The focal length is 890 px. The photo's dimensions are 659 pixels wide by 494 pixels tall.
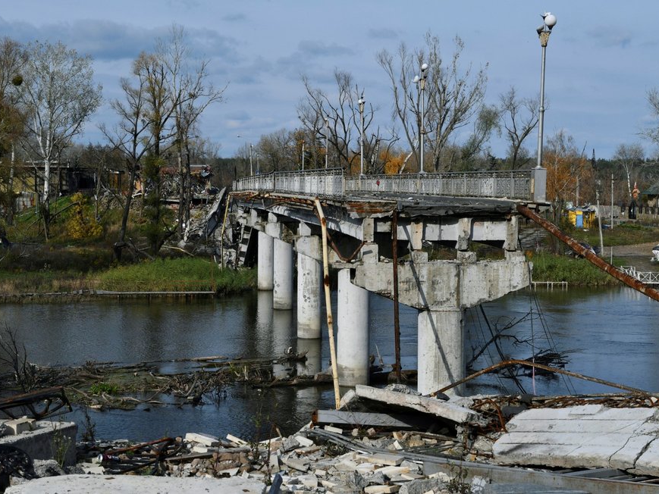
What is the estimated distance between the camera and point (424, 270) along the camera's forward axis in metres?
17.6

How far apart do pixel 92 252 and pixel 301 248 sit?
2907cm

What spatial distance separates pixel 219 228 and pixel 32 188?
64.4 ft

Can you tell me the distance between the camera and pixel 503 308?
134 ft

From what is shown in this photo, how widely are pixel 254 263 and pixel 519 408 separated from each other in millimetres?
42174

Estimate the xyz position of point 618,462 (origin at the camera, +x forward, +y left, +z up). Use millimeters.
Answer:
(9609, -3113, -2324)

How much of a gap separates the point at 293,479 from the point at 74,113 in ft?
209

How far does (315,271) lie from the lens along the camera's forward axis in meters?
34.4

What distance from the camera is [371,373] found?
25.7 meters

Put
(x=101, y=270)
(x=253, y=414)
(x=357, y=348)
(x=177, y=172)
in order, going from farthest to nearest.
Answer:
(x=177, y=172) > (x=101, y=270) > (x=357, y=348) > (x=253, y=414)

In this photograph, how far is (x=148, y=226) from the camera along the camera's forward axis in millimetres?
54827

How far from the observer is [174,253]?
5606cm

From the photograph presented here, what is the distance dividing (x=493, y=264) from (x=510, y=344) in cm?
1401

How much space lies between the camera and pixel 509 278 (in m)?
17.4

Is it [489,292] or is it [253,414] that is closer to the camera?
[489,292]

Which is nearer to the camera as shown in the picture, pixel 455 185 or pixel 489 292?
pixel 489 292

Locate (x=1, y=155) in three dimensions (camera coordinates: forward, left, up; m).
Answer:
(50.24, 18.59, 5.17)

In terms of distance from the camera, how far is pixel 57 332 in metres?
33.4

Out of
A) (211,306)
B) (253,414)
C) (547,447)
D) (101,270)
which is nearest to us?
(547,447)

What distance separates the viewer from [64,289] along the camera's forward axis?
147 feet

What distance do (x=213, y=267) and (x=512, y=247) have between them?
32850 mm

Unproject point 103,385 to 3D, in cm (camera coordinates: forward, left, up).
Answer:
(2263, 576, -353)

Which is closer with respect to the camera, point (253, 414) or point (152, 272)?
point (253, 414)
